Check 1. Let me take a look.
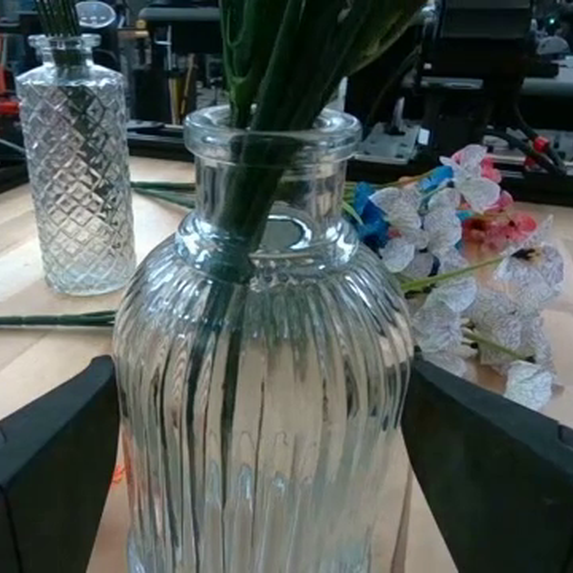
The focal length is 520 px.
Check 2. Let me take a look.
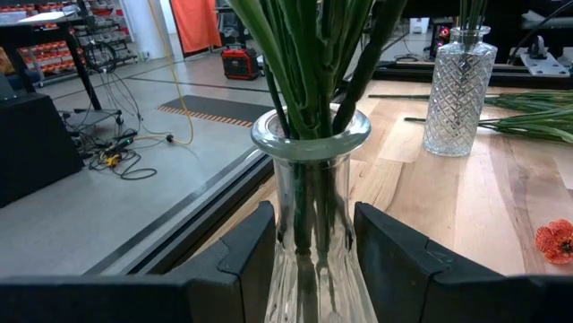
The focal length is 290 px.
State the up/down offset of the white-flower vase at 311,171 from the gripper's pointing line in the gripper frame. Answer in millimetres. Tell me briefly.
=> Estimate: 25 mm up.
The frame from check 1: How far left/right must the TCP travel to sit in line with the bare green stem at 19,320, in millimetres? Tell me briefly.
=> Just about 110 mm to the left.
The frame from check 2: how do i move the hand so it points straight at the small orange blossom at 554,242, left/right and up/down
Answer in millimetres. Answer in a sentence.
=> Jog 182 mm to the right and 69 mm down.
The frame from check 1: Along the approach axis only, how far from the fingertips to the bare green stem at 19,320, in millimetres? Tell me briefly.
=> Roughly 145 mm ahead of the tips.
